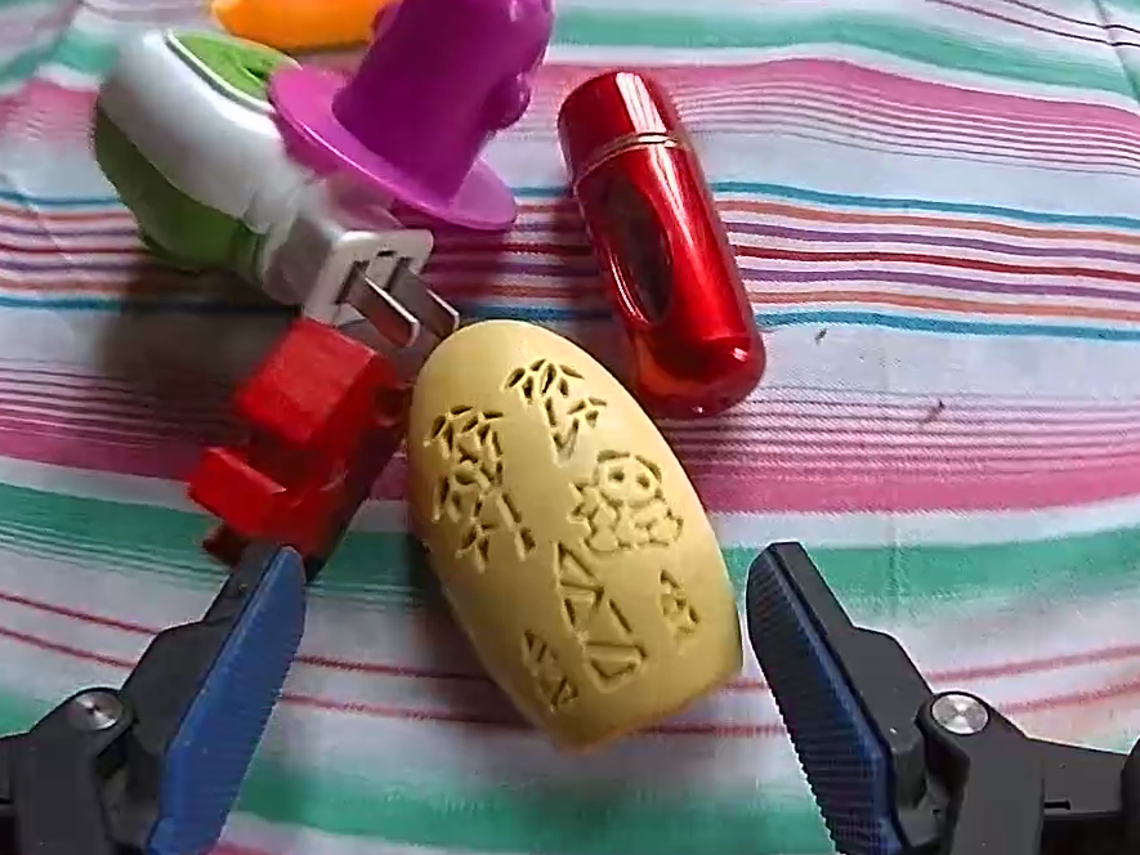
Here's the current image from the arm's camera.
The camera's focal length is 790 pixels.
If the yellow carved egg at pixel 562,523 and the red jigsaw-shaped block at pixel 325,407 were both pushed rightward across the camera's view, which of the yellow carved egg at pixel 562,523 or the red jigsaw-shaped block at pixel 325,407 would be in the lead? The yellow carved egg
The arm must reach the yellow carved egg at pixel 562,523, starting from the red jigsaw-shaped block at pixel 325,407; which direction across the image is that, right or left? Right
